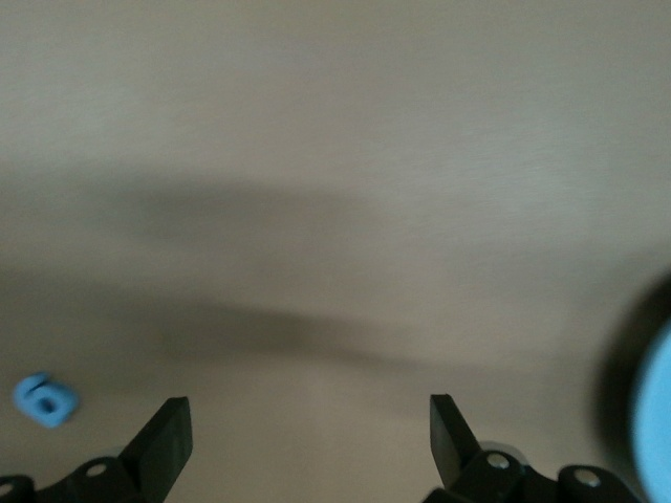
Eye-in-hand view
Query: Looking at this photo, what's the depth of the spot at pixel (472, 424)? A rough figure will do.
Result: Approximately 10 inches.
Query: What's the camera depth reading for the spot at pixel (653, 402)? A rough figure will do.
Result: The spot at pixel (653, 402) sits about 9 inches away.
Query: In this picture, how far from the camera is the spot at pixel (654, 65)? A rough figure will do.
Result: Somewhere near 9 inches.
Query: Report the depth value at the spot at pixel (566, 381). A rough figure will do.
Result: 10 inches from the camera.
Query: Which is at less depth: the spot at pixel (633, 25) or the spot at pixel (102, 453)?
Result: It's the spot at pixel (633, 25).
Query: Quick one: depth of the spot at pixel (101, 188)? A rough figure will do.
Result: Depth: 9 inches.
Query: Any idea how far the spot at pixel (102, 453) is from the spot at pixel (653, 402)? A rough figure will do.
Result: I'd say 14 inches.
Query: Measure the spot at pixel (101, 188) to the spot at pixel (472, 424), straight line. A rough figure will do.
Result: I get 11 inches.
